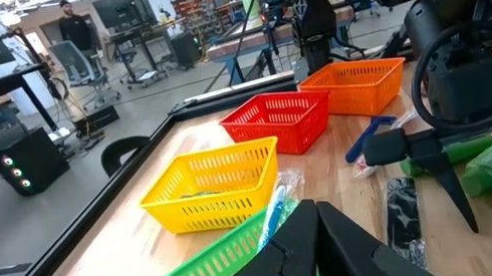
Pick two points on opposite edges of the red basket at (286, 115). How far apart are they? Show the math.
Real size ≈ 16.3 cm
Edges: (221, 125), (326, 122)
Apparent size = √((326 - 221)² + (125 - 122)²) = 105 px
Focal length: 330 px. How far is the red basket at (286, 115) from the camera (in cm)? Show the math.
Depth = focal length · real size / apparent size = 330 · 16.3 / 105 = 51.2 cm
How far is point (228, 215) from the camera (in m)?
0.356
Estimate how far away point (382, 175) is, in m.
0.375
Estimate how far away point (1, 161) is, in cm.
257.2
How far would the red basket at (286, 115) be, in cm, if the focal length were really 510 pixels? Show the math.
Depth = focal length · real size / apparent size = 510 · 16.3 / 105 = 79.2 cm
